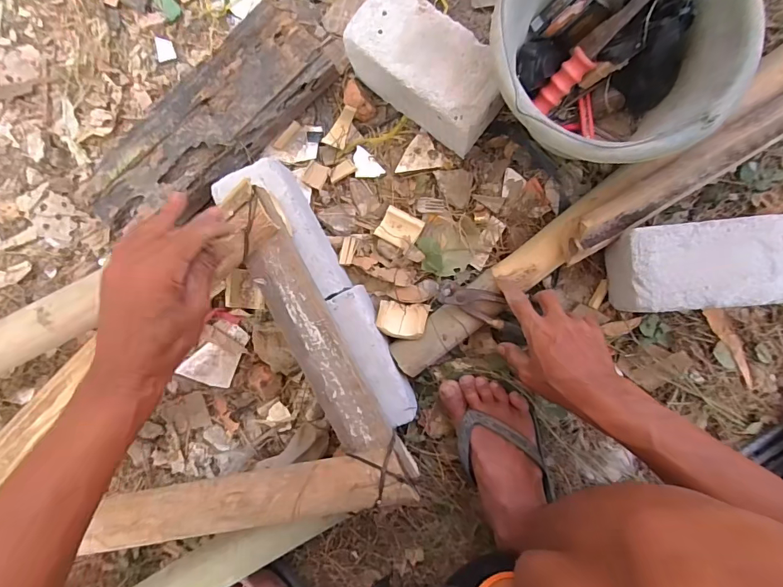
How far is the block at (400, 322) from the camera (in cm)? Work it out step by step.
Endpoints: (376, 318), (428, 318)
Physical size ≈ 7.0 cm
Apparent size = 428 - 376 = 52 px
Focal length ≈ 420 px
Depth = focal length × physical size / apparent size = 420 × 7.0 / 52 = 56.5 cm
